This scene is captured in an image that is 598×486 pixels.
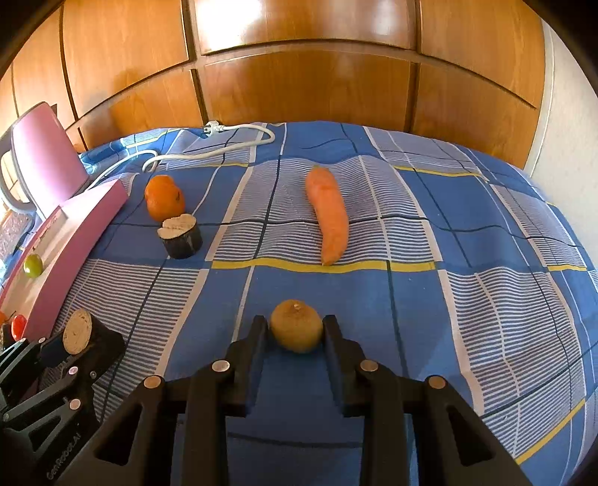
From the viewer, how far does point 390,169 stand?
0.748 ft

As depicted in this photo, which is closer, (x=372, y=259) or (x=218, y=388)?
(x=218, y=388)

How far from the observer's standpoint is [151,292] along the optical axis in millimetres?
146

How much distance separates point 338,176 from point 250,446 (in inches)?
9.33

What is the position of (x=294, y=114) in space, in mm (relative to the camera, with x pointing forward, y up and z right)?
(355, 264, 1)

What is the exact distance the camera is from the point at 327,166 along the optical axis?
0.240 meters

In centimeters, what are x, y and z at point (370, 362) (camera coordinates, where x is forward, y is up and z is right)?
(7.9, -3.9, 2.9)

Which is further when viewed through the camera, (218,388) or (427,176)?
(427,176)

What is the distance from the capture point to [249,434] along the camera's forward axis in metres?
0.085

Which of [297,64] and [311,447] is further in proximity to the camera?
[297,64]

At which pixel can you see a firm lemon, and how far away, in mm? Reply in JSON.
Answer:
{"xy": [295, 326], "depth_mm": 109}

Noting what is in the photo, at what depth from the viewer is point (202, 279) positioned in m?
0.153

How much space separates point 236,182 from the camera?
0.232 metres

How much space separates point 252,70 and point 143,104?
24.0cm

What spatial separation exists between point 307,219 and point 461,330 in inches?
5.61

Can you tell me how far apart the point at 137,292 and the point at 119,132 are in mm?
475

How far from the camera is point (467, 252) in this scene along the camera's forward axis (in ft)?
0.499

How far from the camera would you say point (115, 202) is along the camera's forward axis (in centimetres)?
20.7
